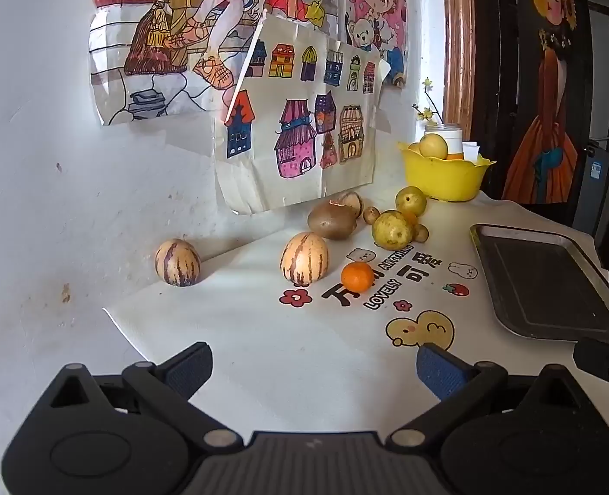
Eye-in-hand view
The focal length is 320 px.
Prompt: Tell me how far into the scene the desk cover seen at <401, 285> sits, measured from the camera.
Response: 33.4 cm.

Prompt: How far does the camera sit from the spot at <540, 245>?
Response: 42.7 cm.

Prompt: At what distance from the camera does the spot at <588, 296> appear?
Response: 29.1 cm.

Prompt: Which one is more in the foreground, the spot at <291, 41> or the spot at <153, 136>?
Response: The spot at <153, 136>.

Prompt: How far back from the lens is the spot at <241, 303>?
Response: 30.1 cm.

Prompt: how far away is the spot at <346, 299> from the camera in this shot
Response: 31.1 cm.

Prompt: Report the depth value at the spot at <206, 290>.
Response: 31.5 cm.

